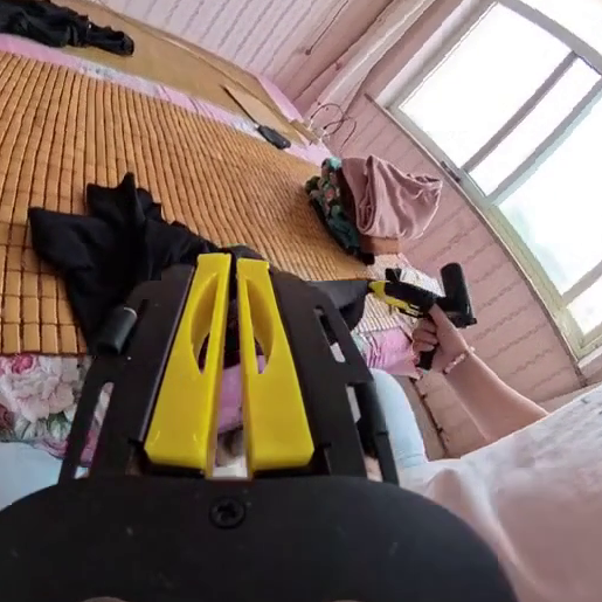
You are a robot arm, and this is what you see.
the point at (451,188) camera range (m)	1.86
depth to the point at (32,181) (m)	0.39
depth of the point at (531,262) (m)	1.73
the point at (330,59) / the point at (281,189) distance (m)	1.72
camera distance difference the point at (221,85) vs the point at (281,189) (m)	0.25
depth of the point at (330,59) (m)	1.98
the point at (422,129) depth estimate (m)	2.07
